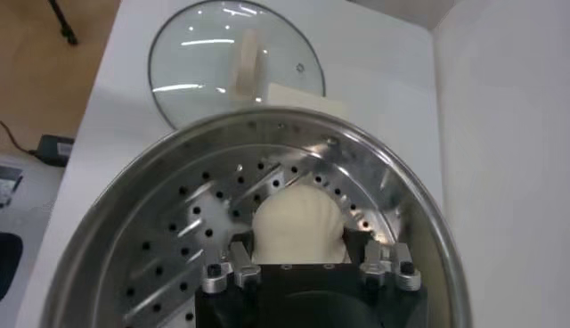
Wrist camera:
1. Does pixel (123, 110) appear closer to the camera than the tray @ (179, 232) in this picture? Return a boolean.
false
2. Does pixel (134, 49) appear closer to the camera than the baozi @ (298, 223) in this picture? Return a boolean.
false
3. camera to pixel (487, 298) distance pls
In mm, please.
approximately 434 mm
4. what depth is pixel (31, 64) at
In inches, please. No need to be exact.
approximately 43 in
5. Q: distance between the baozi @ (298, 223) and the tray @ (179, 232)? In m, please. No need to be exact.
approximately 0.10 m
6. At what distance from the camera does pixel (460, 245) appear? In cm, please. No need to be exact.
approximately 49 cm
